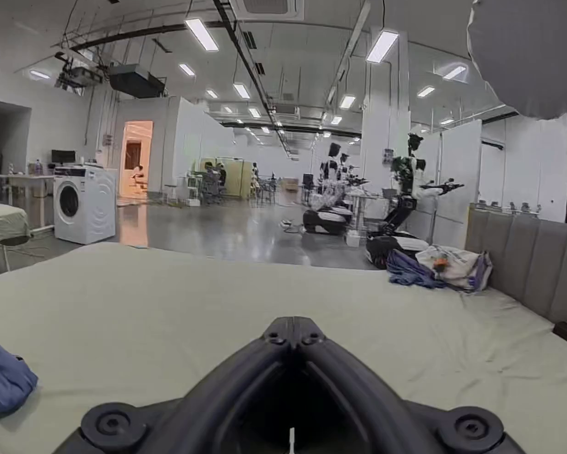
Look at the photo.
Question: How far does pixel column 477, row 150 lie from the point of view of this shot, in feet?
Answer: about 7.6 feet

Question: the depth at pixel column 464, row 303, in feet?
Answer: about 2.7 feet

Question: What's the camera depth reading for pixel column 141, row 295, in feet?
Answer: about 2.4 feet

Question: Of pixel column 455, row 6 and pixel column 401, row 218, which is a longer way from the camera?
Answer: pixel column 455, row 6

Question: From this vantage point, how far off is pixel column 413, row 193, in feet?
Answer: about 8.5 feet

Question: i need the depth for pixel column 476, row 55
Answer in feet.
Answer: about 3.3 feet

